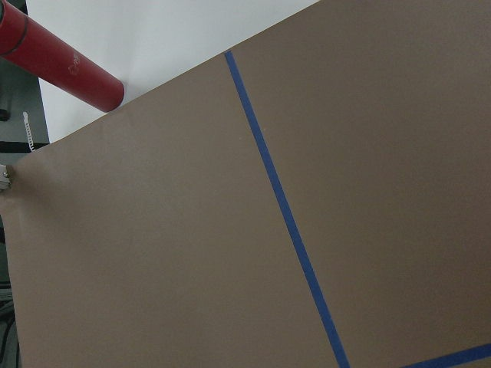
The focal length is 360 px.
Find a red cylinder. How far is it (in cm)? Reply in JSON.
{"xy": [28, 45], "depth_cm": 45.2}
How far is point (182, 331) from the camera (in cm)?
40.0
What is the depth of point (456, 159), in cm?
34.2
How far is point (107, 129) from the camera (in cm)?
49.0
